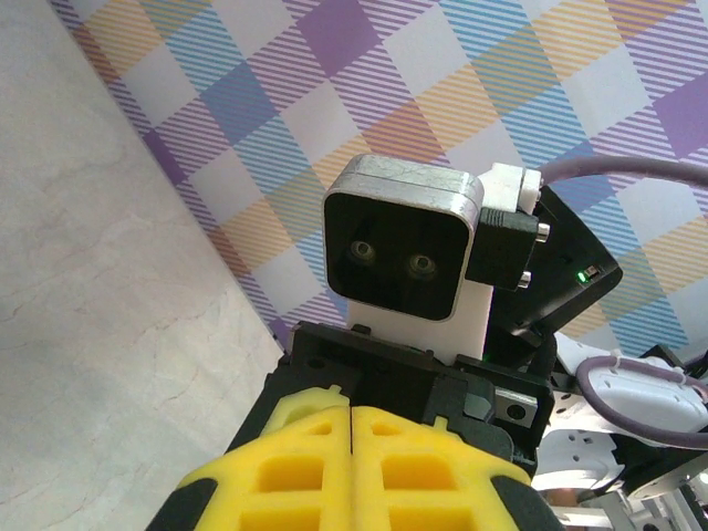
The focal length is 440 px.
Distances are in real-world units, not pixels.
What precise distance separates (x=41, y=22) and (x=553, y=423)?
0.679 metres

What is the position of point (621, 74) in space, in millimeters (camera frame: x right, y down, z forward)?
(363, -255, 571)

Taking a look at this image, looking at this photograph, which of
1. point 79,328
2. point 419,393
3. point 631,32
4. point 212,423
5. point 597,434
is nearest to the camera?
point 419,393

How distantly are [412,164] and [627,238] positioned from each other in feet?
2.059

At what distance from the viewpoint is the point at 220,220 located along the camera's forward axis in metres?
0.686

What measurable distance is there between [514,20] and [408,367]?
596 millimetres

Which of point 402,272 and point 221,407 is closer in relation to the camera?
point 402,272

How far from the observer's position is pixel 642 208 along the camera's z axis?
610mm

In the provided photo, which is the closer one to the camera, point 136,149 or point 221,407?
point 221,407

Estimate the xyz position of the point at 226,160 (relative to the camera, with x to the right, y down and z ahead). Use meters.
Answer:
(-0.186, -0.162, 0.663)

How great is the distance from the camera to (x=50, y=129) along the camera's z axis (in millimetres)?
431

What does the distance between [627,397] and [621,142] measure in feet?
1.402

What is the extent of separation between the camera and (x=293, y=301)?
0.707m

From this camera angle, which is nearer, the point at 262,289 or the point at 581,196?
the point at 581,196

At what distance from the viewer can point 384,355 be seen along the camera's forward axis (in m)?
0.144

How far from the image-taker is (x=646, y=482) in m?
0.369

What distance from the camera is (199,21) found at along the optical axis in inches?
24.34

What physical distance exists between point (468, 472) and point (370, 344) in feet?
0.284

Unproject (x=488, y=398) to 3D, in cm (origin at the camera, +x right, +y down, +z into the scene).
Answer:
(4.3, 4.0, 13.3)

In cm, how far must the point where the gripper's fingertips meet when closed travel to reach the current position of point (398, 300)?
5.5

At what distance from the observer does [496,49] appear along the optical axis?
0.584m

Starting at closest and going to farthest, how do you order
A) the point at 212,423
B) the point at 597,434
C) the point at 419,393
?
the point at 419,393 → the point at 597,434 → the point at 212,423

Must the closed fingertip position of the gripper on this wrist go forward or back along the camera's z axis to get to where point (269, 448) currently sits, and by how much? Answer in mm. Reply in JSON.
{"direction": "back", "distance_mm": 21}

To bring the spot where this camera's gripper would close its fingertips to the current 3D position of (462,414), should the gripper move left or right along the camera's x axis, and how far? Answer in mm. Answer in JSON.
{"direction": "right", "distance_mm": 33}

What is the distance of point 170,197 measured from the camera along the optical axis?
57.3cm

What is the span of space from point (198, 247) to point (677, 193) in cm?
66.2

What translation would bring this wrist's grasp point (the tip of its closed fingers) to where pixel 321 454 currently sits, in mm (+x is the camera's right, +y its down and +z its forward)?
(-5, -5, -22)
